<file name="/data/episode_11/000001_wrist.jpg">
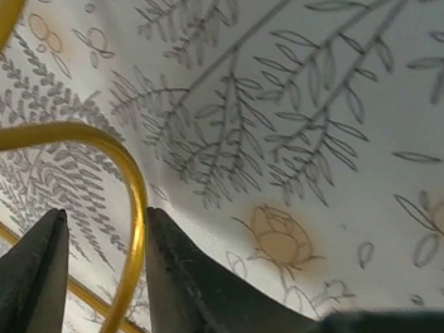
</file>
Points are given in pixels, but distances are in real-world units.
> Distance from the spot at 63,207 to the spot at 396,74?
15.4 cm
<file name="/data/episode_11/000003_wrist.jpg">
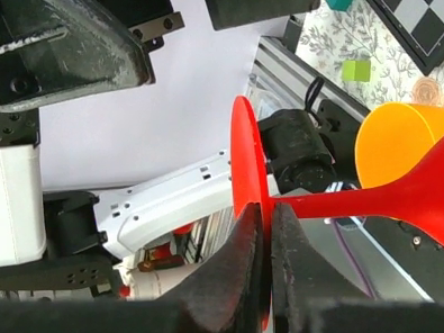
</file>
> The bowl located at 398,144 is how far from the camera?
36.5 cm
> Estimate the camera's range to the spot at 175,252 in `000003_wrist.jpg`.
111.8 cm
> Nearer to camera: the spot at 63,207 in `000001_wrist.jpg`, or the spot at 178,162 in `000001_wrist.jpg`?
the spot at 178,162 in `000001_wrist.jpg`
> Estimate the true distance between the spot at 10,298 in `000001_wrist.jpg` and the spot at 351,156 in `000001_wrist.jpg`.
6.5 cm
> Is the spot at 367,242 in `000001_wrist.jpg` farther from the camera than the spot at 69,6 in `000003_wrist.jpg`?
no
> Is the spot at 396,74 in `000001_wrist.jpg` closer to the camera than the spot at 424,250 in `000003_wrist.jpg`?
yes
